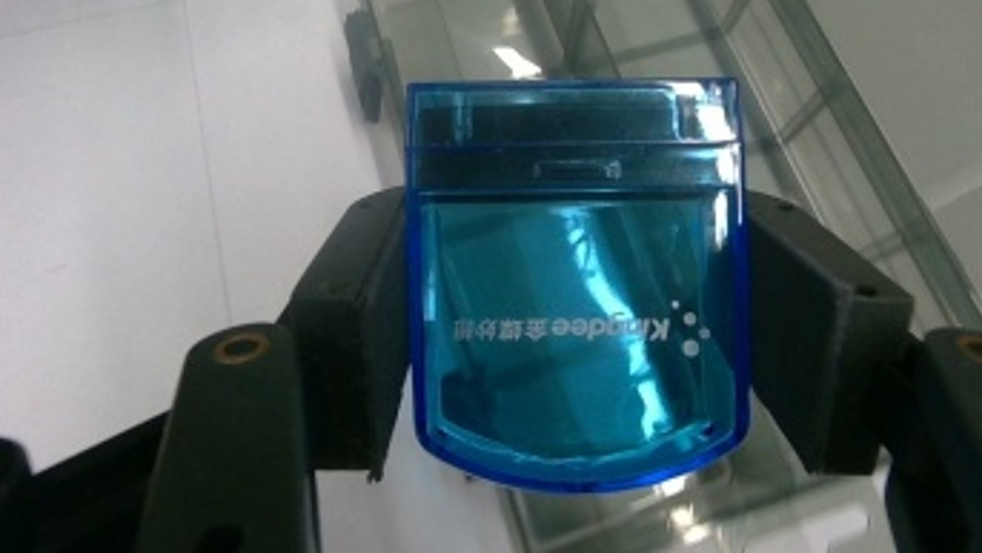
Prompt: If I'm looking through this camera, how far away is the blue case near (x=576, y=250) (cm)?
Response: Around 8.4 cm.

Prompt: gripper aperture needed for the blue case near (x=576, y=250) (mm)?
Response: Close to 45 mm.

